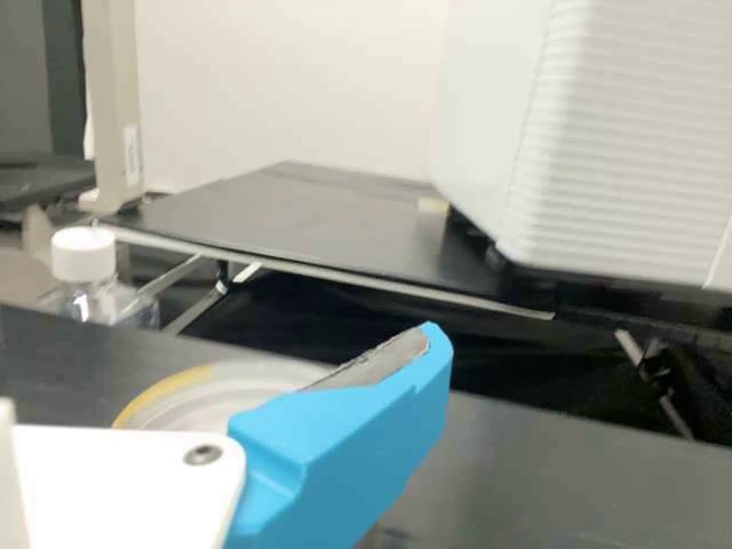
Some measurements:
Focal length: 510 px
[request] What is the depth value of the white cap?
[reply] 0.386 m
